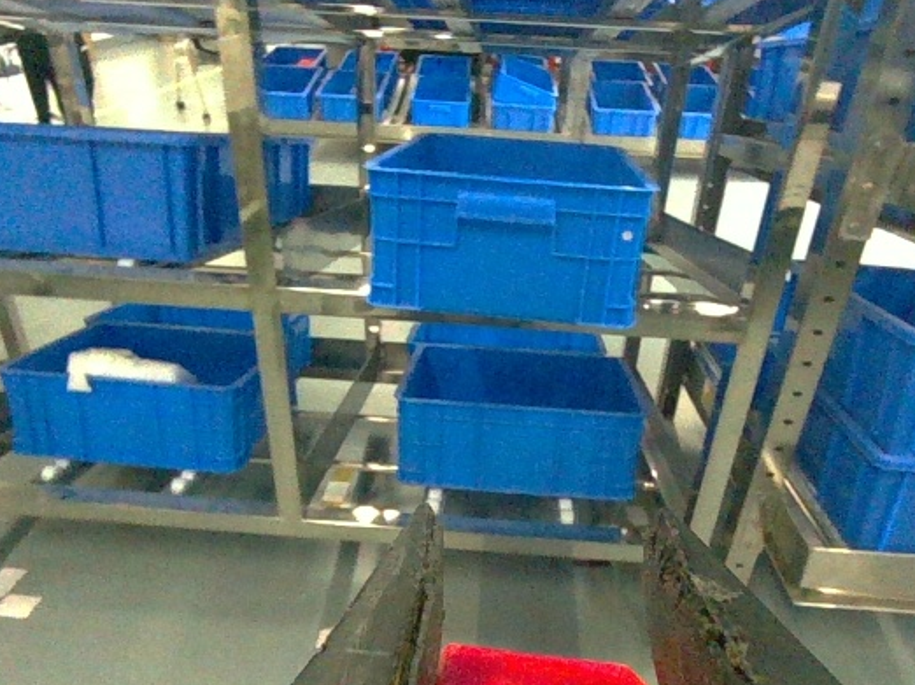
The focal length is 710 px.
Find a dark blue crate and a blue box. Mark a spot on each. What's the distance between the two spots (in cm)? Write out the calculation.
Dark blue crate: pixel (202, 426), depth ≈ 120.4 cm
Blue box: pixel (493, 419), depth ≈ 116.1 cm
Offset across the image ≈ 49.6 cm
Depth offset = 120.4 - 116.1 = 4.3 cm
Distance = √(offset across the image² + depth offset²) = √(49.6² + 4.3²) = 49.8 cm
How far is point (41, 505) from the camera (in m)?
1.18
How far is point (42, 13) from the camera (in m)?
1.18
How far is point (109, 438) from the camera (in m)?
1.23
